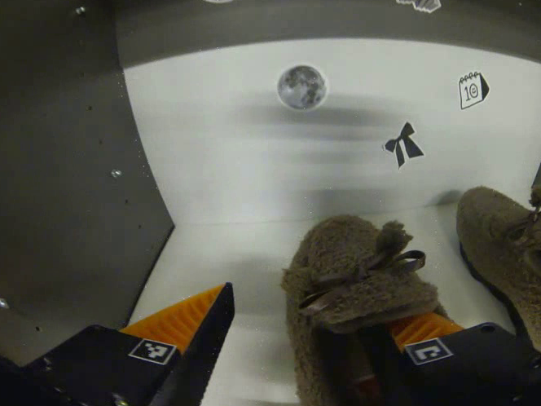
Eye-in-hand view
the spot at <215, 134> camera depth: 21 cm.
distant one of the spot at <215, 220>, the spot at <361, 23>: The spot at <215, 220>.
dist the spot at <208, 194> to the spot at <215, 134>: 7 cm.
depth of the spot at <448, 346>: 6 cm.
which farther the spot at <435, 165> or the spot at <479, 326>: The spot at <435, 165>.
